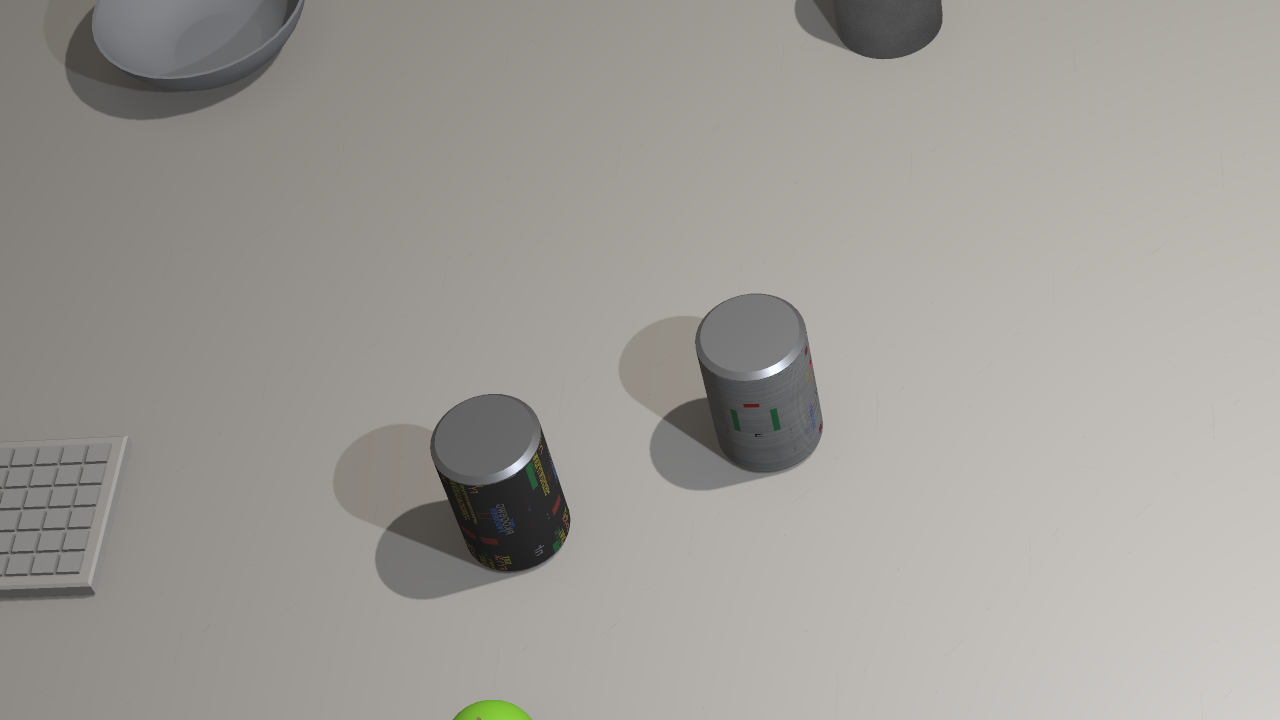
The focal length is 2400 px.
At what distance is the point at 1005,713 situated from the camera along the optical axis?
149.9 cm

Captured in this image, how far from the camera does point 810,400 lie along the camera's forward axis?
63.43 inches

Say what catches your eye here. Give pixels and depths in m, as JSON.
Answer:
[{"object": "can", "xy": [501, 482], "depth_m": 1.547}]

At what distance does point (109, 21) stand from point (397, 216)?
13.21 inches

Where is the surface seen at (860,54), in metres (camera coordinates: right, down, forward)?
(0.173, -0.239, 1.879)

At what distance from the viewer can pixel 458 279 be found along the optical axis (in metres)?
1.804

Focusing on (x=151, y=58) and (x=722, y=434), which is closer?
(x=722, y=434)

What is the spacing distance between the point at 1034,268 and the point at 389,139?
1.741ft

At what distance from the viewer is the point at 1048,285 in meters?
1.705

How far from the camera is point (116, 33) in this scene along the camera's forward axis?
6.549ft

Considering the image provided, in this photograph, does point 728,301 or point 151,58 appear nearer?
point 728,301

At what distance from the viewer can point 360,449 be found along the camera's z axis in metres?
1.718

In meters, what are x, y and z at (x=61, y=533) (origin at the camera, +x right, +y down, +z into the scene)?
(-0.409, 0.123, 1.695)

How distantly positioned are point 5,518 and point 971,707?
700 mm

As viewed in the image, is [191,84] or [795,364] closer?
[795,364]

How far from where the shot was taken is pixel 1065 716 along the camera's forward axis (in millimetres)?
1491

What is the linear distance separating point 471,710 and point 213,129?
653mm

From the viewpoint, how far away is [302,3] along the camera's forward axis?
6.405 feet
